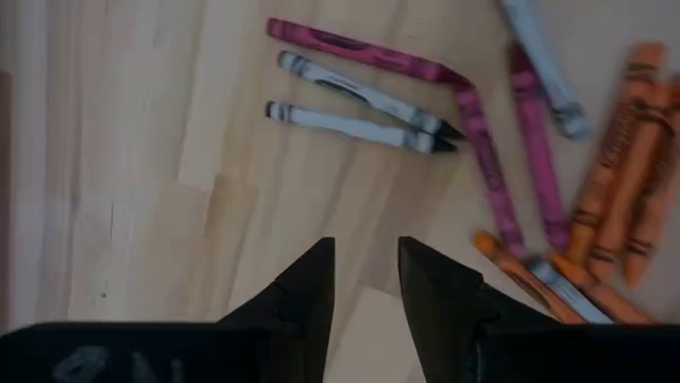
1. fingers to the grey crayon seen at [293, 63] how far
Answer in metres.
approx 0.100 metres
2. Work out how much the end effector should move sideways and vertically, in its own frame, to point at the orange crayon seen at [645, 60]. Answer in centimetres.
The gripper should go 10.7 centimetres to the right and 5.9 centimetres up.
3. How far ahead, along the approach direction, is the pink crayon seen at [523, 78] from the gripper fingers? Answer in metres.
0.053 metres in the pointing direction.
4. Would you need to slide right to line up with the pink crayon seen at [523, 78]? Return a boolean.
True
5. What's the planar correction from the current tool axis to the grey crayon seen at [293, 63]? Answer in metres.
To line the gripper up with the grey crayon seen at [293, 63] in its own frame, it should move 0.033 metres to the left and 0.058 metres up.
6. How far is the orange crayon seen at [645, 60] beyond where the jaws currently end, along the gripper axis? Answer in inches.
1.8 inches along the approach axis.
